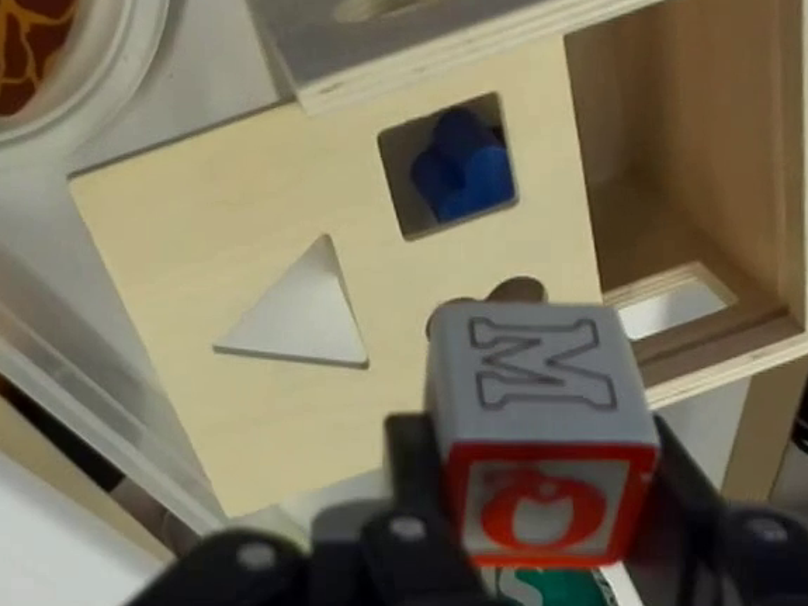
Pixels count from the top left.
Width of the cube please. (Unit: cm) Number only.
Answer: 3.2
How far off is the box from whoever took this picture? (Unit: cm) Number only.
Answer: 27.2
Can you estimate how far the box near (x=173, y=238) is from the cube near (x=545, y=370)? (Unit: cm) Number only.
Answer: 13.9
